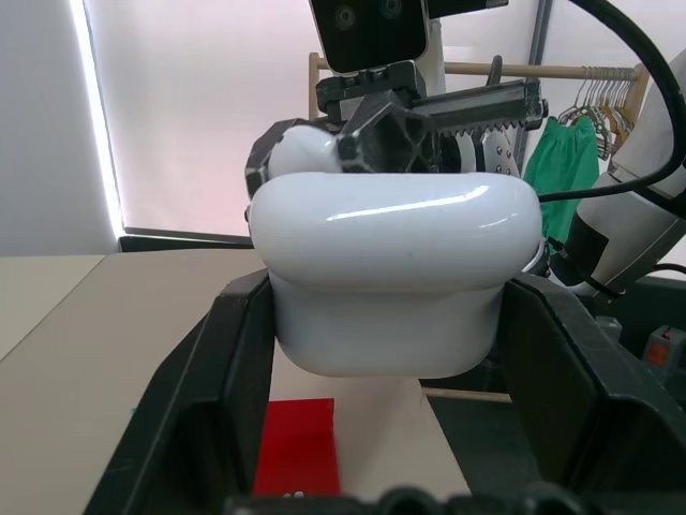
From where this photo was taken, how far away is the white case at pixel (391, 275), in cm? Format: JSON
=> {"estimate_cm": 7.6}
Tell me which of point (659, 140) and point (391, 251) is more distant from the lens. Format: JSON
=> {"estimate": "point (659, 140)"}
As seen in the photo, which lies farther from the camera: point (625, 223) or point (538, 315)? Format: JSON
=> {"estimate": "point (625, 223)"}
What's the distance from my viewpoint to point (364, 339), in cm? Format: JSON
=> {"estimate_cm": 9.1}
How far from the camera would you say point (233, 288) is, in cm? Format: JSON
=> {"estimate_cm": 8.6}
